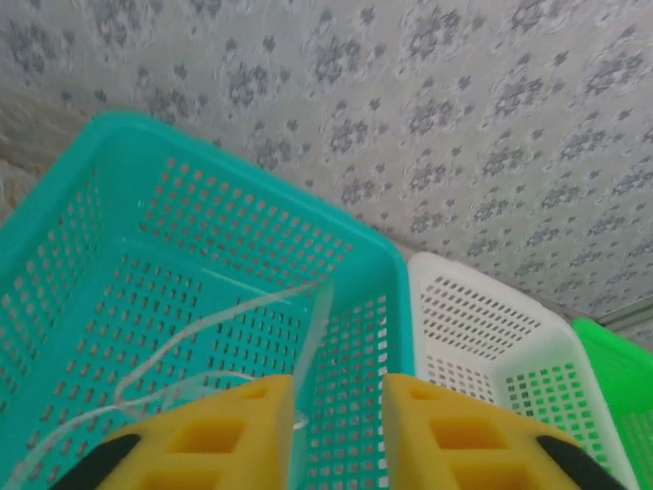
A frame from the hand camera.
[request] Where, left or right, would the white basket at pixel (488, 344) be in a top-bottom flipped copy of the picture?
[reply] right
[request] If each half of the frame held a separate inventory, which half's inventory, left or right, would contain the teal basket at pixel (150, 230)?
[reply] left
